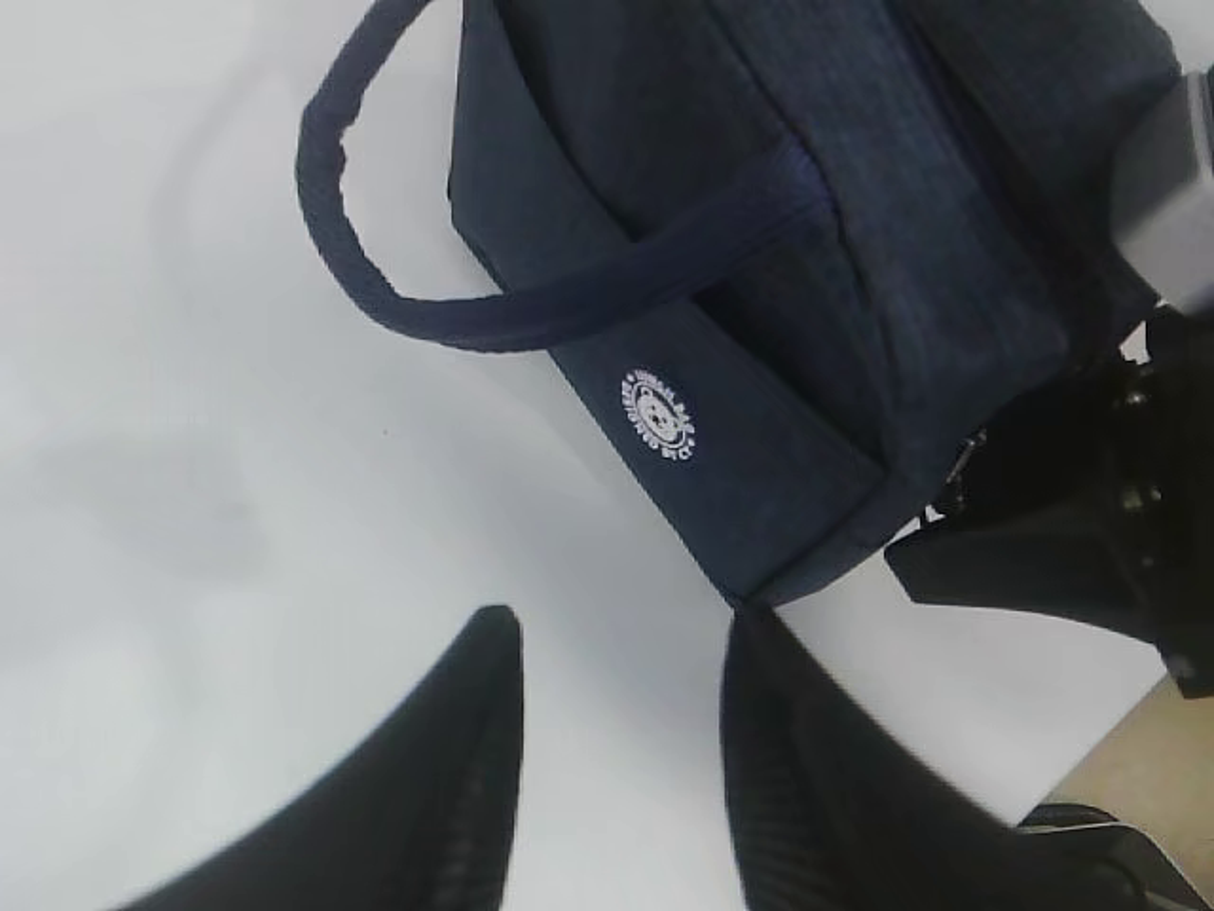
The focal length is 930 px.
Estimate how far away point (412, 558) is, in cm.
31.0
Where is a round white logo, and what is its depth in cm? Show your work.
Position in the image: (655, 409)
Edges: (628, 376), (690, 458)
Apparent span = sqrt((690 - 628)**2 + (458 - 376)**2) = 103 px
True span ~ 2.8 cm
Depth = focal length * true span / apparent span = 930 * 2.8 / 103 = 25.3 cm
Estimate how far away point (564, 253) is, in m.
0.26
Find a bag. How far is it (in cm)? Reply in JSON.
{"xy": [799, 236], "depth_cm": 15.6}
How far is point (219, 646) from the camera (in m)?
0.29
